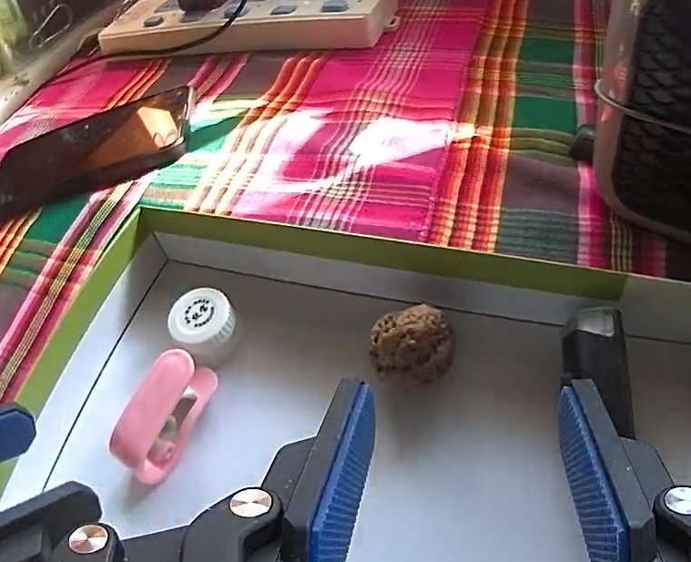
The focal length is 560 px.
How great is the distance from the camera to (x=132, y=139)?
1.054 ft

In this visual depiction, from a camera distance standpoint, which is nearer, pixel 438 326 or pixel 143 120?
pixel 438 326

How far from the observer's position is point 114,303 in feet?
0.752

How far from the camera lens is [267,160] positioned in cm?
29.7

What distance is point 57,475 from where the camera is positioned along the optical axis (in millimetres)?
197

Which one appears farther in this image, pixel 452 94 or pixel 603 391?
pixel 452 94

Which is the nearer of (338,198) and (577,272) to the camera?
(577,272)

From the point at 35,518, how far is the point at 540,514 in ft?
0.487

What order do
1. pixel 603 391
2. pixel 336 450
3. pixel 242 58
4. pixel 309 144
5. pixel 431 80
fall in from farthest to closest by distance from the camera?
pixel 242 58
pixel 431 80
pixel 309 144
pixel 603 391
pixel 336 450

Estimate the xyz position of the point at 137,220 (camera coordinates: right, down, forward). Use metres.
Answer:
(-0.093, -0.025, 0.234)

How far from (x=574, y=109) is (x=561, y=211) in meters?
0.088

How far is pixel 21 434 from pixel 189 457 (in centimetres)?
6.4

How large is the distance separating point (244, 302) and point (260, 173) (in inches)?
3.35

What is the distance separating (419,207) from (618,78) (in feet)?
0.357

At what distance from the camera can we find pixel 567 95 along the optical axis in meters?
0.298

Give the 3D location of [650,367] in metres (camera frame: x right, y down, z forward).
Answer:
(0.110, 0.033, 0.181)

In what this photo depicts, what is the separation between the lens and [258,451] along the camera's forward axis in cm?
19.3

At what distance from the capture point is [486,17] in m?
0.373

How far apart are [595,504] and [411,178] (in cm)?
20.6

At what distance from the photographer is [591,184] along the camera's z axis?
0.798ft

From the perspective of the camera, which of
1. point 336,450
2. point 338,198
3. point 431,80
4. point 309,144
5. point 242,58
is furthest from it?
point 242,58

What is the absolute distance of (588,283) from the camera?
0.177 m

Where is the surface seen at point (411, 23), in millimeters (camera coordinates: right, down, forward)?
(43, -190, 383)
